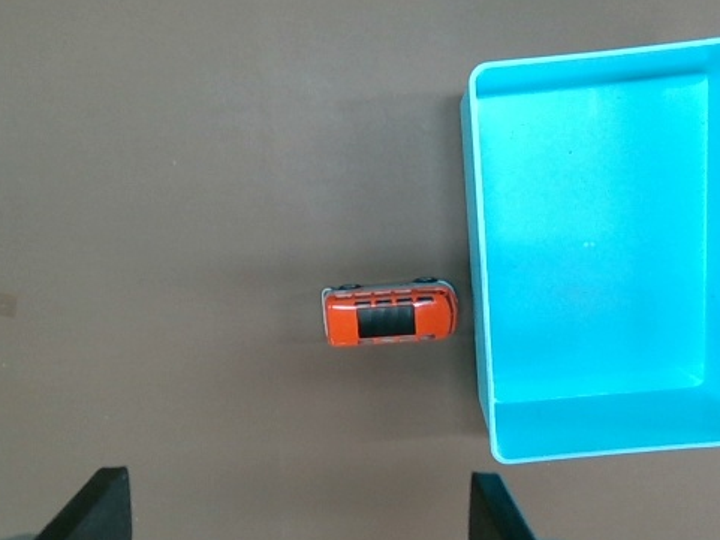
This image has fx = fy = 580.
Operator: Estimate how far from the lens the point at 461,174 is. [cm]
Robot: Estimated at 54 cm.
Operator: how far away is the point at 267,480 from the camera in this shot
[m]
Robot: Approximately 0.59 m.
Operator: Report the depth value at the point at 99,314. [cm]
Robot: Approximately 56 cm.
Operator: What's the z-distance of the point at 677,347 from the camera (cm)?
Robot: Close to 56 cm.
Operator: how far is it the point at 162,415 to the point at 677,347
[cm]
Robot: Best guess: 51 cm.
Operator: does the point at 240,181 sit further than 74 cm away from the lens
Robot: No.
